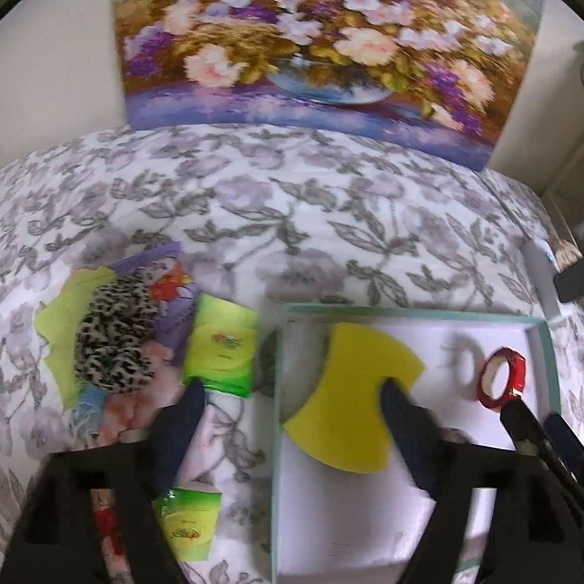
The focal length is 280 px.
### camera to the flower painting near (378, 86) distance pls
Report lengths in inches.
10.5 in

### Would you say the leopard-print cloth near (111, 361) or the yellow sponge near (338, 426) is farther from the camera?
The yellow sponge

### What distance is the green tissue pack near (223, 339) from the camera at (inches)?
7.1 in

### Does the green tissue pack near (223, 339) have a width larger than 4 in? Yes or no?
No

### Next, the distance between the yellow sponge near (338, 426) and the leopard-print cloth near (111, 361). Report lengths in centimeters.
14.6 cm

